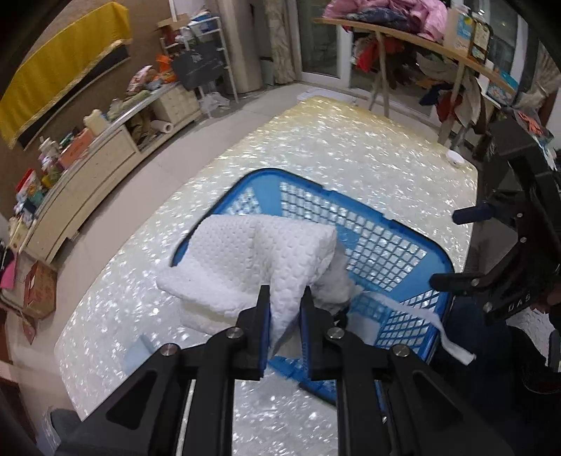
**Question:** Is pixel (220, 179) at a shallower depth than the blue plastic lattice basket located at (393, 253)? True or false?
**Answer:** false

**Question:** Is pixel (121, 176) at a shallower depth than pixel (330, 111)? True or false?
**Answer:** false

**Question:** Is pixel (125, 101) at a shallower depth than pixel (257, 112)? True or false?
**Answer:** true

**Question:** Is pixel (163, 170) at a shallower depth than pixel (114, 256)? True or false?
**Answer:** false

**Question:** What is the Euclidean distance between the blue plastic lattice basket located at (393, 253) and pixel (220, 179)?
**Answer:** 38.4 cm

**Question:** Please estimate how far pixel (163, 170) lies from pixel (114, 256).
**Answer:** 104.9 cm

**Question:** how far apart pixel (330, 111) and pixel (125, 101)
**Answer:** 137.8 cm

